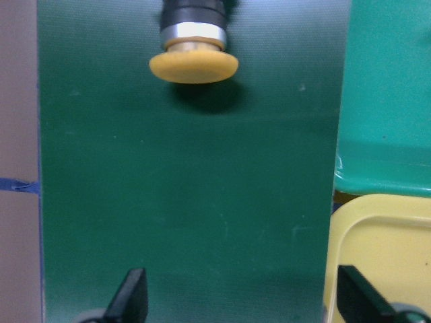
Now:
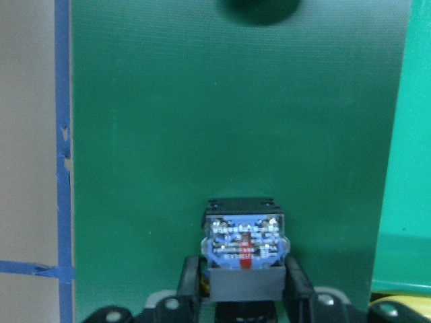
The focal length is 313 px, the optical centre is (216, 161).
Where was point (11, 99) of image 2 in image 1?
out of view
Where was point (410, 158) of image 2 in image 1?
[386, 61]
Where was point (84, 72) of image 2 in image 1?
out of view
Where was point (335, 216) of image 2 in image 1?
[296, 73]
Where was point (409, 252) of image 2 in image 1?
[390, 161]
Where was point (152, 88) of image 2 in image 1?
out of view
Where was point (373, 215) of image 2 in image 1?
[334, 71]
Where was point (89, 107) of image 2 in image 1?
out of view
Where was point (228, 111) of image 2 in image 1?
out of view
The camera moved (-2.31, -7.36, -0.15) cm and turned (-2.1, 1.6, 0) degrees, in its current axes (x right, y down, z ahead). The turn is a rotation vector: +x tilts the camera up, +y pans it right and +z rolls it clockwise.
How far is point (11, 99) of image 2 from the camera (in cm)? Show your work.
Same point in image 1: out of view, so can't triangulate
Depth ≈ 21.8 cm
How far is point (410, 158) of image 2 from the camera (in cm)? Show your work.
Same point in image 1: (386, 61)
Lens distortion: small
Without the rotation = (386, 61) rotated by (2.1, -1.6, 0) degrees = (377, 50)
Parallax in y = 50 - 158 = -108 px
Pixels from centre = 50 - 161 = -111 px
Depth = (focal length * move down - pixels from centre * move ahead) / parallax = (313 * (-7.36) - (-111) * (-0.15)) / (-108) = (-2303.68 - 16.65) / (-108) = -2320.33 / (-108) = 21.5 cm
